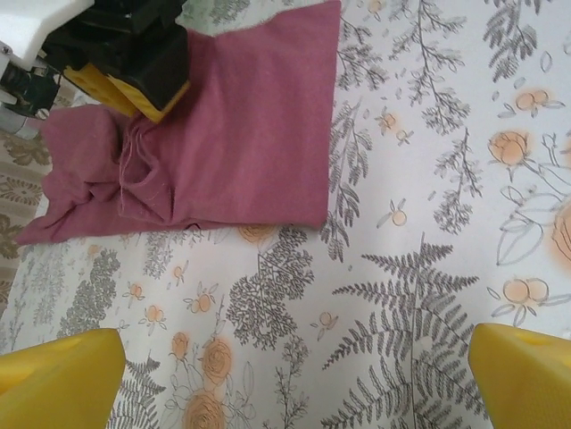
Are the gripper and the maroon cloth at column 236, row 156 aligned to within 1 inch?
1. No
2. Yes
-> 1.
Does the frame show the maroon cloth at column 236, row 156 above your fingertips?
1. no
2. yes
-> 2.
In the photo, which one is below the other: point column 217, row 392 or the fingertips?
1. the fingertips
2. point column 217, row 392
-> 2.
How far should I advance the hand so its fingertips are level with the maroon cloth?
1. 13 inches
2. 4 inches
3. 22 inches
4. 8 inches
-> 4.
